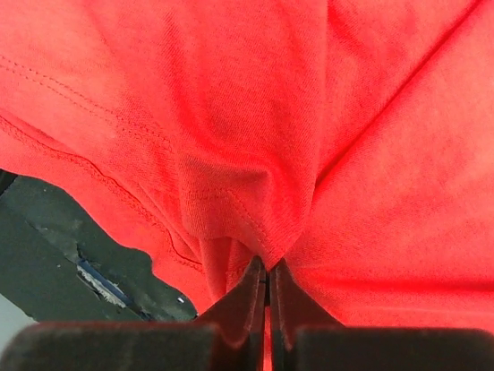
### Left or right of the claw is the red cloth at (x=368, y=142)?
Right.

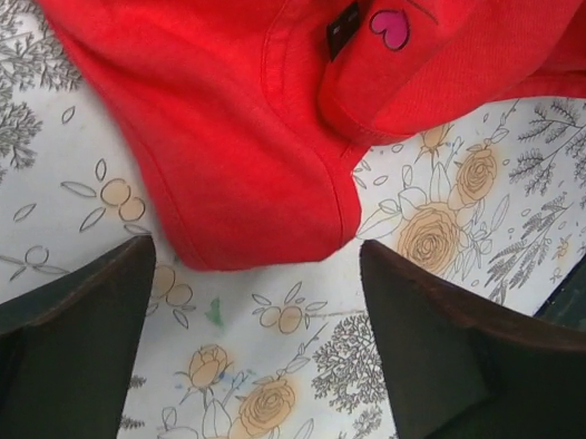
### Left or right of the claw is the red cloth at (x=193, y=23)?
Left.

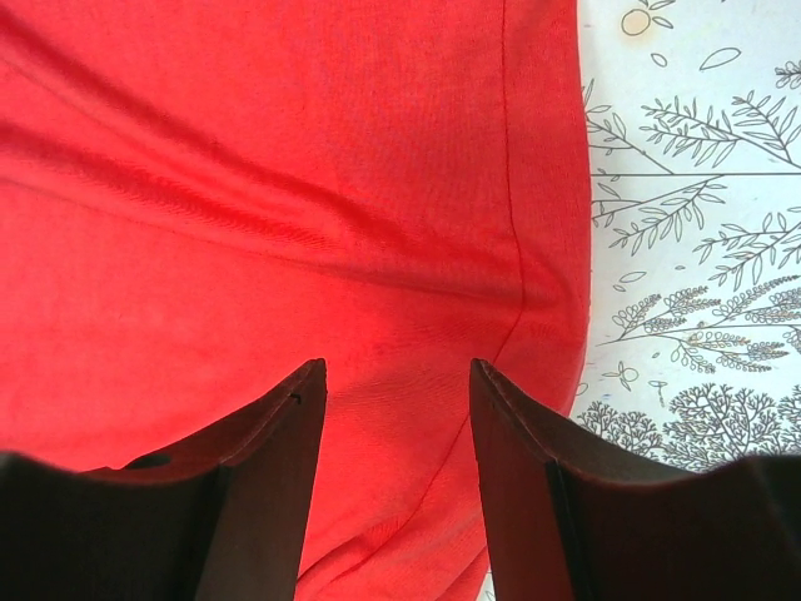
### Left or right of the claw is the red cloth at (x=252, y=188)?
Left.

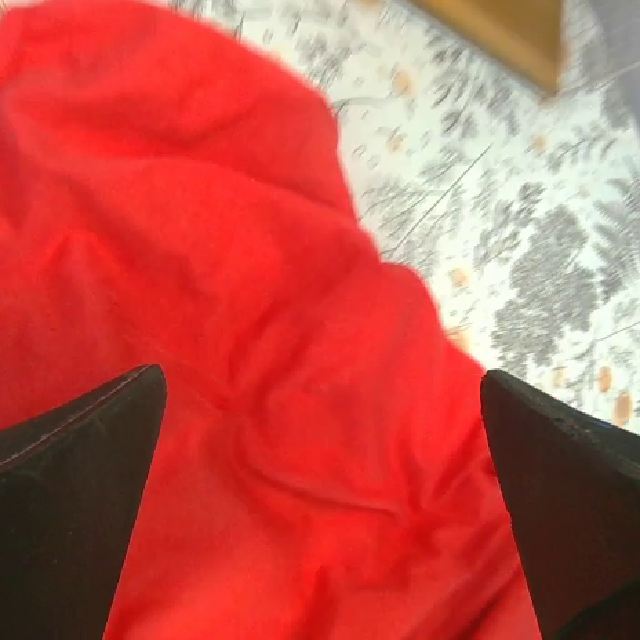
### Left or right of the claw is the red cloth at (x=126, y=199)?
Left.

